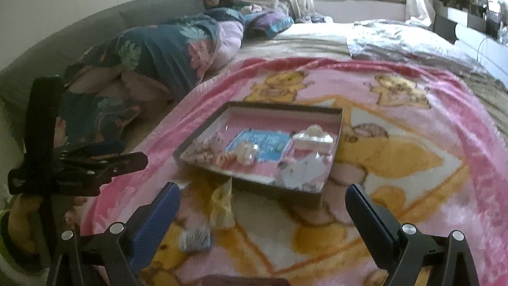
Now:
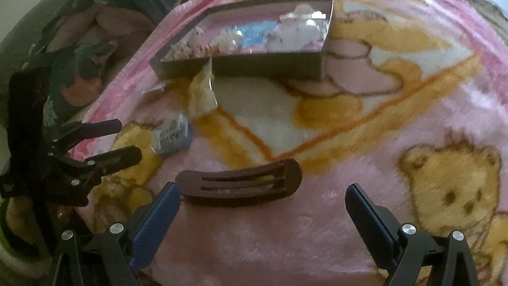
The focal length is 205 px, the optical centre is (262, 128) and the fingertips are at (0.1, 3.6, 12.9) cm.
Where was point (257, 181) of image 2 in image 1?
out of view
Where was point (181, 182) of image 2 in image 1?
[205, 281]
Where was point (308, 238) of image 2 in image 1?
out of view
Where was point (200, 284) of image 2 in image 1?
out of view
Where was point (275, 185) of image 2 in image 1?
out of view
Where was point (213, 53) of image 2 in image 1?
[231, 163]
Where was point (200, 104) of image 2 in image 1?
[220, 220]
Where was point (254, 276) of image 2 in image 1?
out of view
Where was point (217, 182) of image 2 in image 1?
[231, 284]
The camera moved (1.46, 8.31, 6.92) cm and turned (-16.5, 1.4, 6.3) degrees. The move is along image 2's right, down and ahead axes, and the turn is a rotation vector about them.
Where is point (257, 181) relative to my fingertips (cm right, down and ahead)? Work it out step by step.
Same point in image 1: out of view, so can't triangulate
Depth by eye ≈ 15.9 cm
Right of the camera = (x − centre x) × depth ÷ focal length = (257 − 262) × 15.9 ÷ 205 = -0.4 cm
Down from the camera = (y − centre y) × depth ÷ focal length = (181 − 128) × 15.9 ÷ 205 = 4.1 cm
Offset = (right, down, depth) − fingertips = (-0.4, 4.1, 15.9) − (0.1, 3.6, 12.9) = (-0.5, 0.5, 3.0) cm
Between the fingers? no
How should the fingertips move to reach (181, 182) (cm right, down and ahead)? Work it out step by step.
Same point in image 1: (205, 281)
Lens distortion: too large to triangulate
Depth by eye ≈ 16.2 cm
Right of the camera ≈ -7.0 cm
Down from the camera ≈ 4.6 cm
Offset = (right, down, depth) − fingertips = (-7.0, 4.6, 16.2) − (0.1, 3.6, 12.9) = (-7.1, 1.0, 3.3) cm
Between the fingers? no
